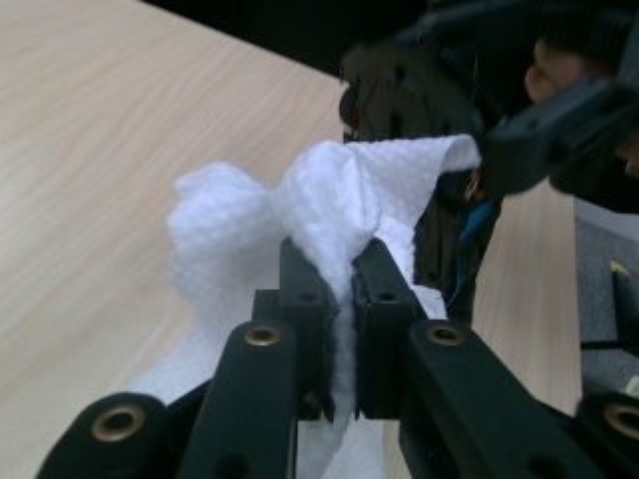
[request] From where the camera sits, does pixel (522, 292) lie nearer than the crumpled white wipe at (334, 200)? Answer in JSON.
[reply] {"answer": false}
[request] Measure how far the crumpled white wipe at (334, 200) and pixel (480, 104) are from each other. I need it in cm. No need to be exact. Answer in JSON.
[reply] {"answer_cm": 6}
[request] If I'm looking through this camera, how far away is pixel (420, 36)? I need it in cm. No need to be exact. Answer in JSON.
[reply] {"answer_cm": 18}
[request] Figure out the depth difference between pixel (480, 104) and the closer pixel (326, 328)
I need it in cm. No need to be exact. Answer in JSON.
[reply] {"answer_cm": 4}
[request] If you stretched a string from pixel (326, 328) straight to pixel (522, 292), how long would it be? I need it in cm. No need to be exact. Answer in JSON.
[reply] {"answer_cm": 26}
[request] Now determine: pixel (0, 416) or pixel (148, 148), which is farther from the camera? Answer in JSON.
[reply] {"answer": "pixel (148, 148)"}
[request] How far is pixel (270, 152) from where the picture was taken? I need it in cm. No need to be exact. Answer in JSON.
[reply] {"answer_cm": 34}
